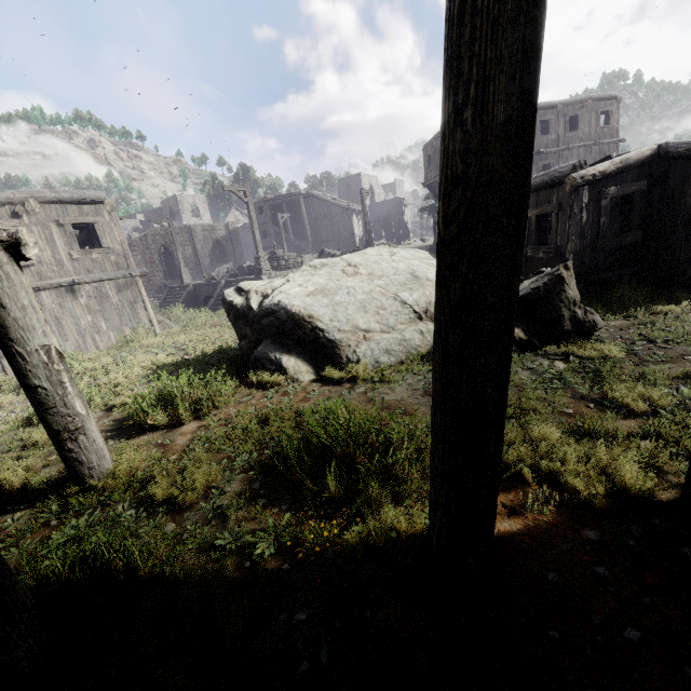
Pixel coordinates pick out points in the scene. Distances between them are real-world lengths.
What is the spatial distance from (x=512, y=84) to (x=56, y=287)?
15045 millimetres

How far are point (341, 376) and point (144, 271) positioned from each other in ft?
38.1

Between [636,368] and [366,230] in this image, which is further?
[366,230]

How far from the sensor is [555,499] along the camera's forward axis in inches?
117

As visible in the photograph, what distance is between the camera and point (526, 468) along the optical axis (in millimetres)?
3156

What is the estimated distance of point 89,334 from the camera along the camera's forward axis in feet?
41.9

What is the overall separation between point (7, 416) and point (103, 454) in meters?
5.53

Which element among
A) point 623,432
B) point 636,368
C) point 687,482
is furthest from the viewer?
point 636,368

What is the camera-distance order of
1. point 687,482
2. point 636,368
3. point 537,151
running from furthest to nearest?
point 537,151, point 636,368, point 687,482

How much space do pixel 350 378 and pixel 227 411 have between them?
2.19m

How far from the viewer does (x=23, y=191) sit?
37.1 ft

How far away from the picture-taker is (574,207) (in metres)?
8.99

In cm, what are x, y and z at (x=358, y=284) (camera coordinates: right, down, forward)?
(31, -139, 789)

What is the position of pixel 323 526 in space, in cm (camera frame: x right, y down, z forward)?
(-18, 151, 288)

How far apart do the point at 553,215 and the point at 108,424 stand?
11.8m

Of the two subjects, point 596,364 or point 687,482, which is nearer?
point 687,482

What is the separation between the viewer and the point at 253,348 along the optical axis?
780 cm

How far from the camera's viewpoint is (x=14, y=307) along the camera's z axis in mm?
3398

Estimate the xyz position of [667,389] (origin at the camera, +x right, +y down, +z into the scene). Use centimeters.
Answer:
(398, 54, 427)

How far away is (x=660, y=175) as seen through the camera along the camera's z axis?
352 inches

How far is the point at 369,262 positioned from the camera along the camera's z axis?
28.6 ft

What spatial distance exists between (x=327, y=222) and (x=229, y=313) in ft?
122

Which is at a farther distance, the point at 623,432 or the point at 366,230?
the point at 366,230
